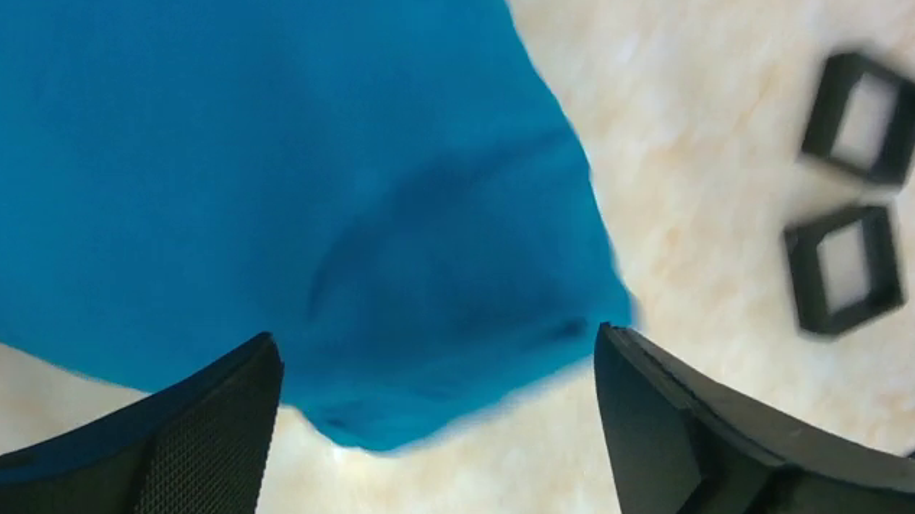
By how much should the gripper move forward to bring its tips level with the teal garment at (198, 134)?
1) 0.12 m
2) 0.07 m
1
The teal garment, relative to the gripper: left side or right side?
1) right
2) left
2
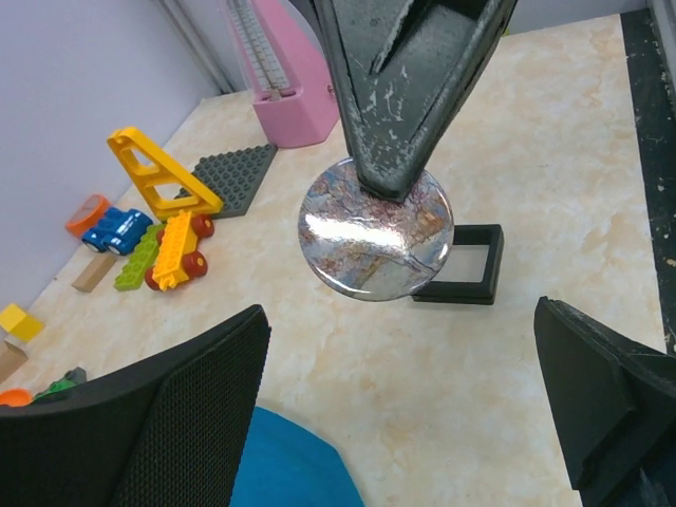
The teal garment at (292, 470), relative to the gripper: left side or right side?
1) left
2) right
1
